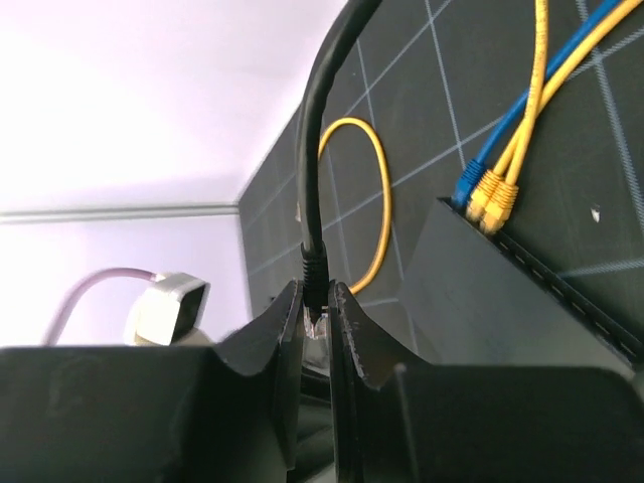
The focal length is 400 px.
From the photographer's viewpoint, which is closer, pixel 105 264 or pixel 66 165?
pixel 66 165

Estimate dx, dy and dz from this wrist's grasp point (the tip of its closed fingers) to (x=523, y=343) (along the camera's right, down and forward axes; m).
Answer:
(0.120, 0.042, 0.080)

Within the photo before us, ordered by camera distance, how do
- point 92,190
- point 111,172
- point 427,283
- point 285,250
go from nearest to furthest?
point 427,283
point 285,250
point 111,172
point 92,190

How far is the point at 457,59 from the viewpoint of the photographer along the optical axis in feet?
0.964

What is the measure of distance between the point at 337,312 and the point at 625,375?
165 millimetres

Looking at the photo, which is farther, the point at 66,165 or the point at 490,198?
the point at 66,165

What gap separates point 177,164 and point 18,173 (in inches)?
10.53

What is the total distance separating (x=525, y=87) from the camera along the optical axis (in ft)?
0.800

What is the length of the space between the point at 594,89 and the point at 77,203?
950mm

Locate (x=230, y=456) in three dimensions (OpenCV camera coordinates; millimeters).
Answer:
(-11, 27, 48)

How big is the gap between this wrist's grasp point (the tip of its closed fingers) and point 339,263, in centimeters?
35.0

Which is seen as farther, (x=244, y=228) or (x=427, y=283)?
(x=244, y=228)

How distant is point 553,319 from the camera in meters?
0.211

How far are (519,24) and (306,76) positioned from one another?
0.341m

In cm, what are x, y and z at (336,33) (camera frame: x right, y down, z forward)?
(0.3, -5.4, 10.2)

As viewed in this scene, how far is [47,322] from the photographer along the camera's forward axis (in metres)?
0.830

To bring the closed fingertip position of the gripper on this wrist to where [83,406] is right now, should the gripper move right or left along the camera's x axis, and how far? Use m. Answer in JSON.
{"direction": "left", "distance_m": 0.016}

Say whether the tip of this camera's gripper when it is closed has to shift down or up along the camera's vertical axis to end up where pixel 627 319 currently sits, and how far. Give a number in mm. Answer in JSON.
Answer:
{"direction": "down", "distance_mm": 23}

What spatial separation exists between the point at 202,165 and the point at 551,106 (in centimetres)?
66.5

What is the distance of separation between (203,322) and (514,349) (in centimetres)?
82.9

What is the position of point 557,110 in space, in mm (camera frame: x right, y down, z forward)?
(136, -76, 226)

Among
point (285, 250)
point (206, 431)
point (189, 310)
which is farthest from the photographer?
point (285, 250)

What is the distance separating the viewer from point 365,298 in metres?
0.444

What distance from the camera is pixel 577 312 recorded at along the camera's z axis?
20.6 centimetres

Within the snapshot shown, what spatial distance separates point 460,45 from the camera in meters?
0.290

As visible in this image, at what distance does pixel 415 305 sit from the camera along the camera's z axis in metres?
0.321

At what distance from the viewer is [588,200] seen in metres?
0.215
